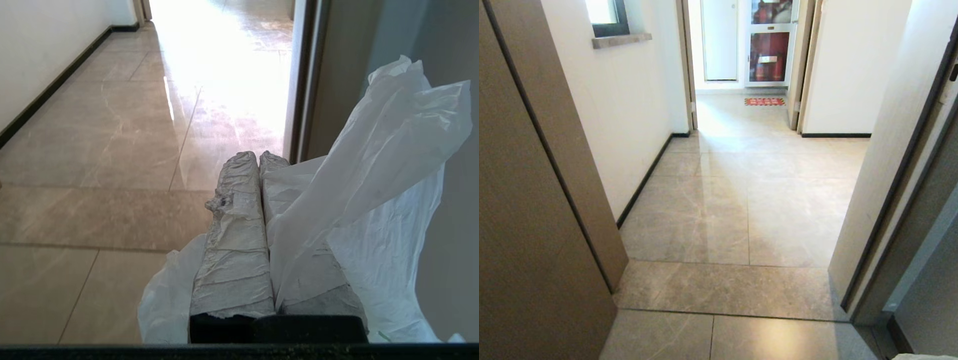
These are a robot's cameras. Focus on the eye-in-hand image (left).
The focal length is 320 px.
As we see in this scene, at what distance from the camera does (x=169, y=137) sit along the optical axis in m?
1.32

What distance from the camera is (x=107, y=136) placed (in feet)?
4.39

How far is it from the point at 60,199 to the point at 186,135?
1.728ft

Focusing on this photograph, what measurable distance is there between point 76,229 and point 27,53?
994mm

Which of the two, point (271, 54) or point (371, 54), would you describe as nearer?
point (371, 54)

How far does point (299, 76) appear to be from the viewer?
61.2 cm

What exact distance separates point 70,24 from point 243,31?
1.09 m

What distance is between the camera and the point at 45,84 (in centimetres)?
158.0

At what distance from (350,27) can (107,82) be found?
1.52 m

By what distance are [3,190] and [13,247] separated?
0.935 feet

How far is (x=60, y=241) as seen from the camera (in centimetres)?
94.4

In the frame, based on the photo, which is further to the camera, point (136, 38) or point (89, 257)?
point (136, 38)

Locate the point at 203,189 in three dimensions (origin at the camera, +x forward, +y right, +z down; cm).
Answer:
(109.7, -12.5, 3.3)

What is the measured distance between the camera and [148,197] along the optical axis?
1072 mm

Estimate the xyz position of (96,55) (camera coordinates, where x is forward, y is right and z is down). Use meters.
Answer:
(1.989, -0.897, -0.780)

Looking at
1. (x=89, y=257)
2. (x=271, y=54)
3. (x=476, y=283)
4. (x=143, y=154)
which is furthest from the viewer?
(x=271, y=54)

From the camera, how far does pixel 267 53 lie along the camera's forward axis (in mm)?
1936

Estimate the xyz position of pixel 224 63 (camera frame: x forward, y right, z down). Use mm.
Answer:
(1842, -87, -661)

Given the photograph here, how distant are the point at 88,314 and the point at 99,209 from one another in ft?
1.17

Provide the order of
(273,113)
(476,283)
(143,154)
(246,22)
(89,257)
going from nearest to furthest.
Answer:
(476,283), (89,257), (143,154), (273,113), (246,22)

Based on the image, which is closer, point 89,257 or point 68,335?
point 68,335

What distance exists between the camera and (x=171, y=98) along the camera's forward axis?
1.57 m

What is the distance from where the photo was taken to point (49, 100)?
158.9 cm
